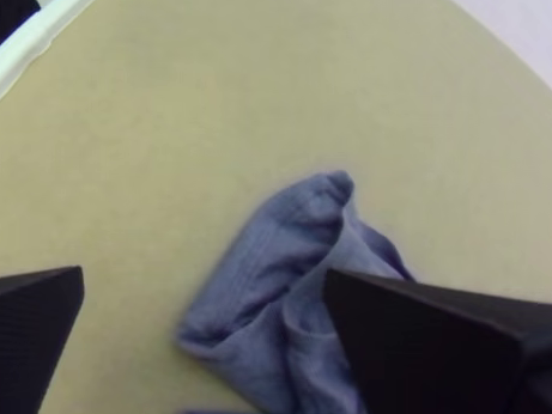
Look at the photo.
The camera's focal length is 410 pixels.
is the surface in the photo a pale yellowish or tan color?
yes, the surface is a pale yellowish tan.
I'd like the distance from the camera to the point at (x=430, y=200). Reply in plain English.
Maybe 12.5 inches.
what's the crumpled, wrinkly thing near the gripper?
it looks like a piece of blue-grey fabric.
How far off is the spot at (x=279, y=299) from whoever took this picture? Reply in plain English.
Roughly 9.1 inches.
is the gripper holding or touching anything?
nothing clearly gripped, though one finger overlaps the cloth
